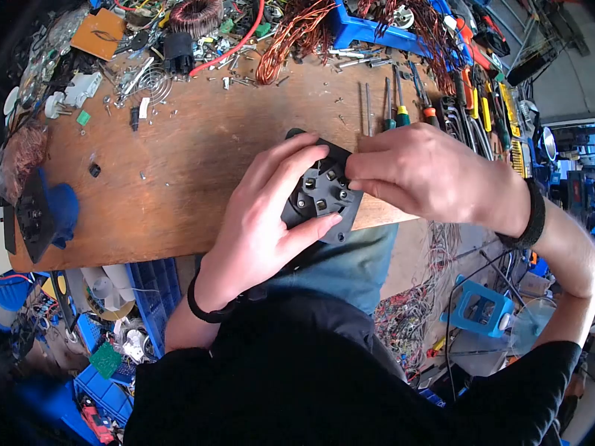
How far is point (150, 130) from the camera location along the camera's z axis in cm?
25.9

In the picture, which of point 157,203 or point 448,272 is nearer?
point 157,203

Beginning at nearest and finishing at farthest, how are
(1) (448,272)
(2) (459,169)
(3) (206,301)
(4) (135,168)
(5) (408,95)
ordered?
(2) (459,169) < (3) (206,301) < (4) (135,168) < (5) (408,95) < (1) (448,272)

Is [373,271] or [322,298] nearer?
[322,298]

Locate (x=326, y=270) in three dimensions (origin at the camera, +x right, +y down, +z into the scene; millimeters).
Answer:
(68, 115, 533)

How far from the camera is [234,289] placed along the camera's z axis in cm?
22.4

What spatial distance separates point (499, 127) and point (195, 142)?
733 millimetres

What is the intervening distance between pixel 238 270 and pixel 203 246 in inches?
4.56

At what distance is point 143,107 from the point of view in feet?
0.799

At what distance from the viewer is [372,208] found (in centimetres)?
35.5

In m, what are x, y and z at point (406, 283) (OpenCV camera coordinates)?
(0.638, 0.361, 1.198)

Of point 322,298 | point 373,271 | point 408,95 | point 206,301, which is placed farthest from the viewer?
point 373,271

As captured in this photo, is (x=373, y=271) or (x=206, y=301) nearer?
(x=206, y=301)

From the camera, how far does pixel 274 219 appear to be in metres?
0.204

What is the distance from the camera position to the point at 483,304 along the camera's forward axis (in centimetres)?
129.9

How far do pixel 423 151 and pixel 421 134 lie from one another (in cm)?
2.0

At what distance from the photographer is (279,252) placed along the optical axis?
218 millimetres

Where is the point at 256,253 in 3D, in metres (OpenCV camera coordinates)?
(-0.038, 0.028, 0.208)

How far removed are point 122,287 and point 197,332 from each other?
0.510m

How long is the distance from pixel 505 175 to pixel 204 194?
352 millimetres

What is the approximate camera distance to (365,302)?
1.728 ft

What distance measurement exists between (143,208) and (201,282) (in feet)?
0.465

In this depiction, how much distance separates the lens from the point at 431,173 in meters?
0.156
